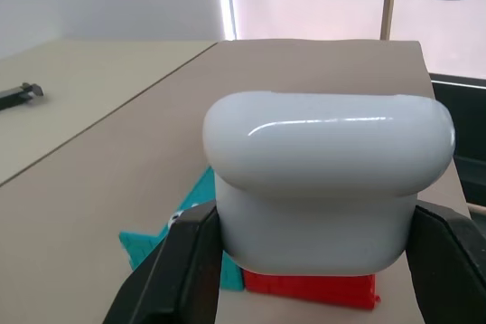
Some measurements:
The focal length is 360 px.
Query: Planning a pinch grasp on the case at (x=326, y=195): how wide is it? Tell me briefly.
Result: Best guess: 48mm.
